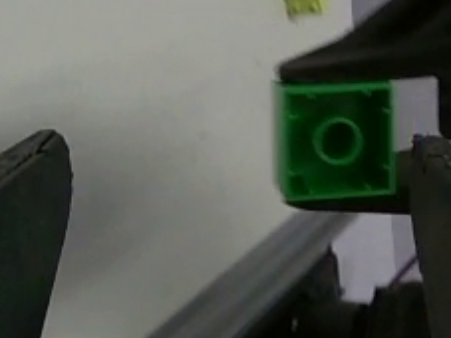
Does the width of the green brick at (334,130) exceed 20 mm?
yes

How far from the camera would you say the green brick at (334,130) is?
219 mm

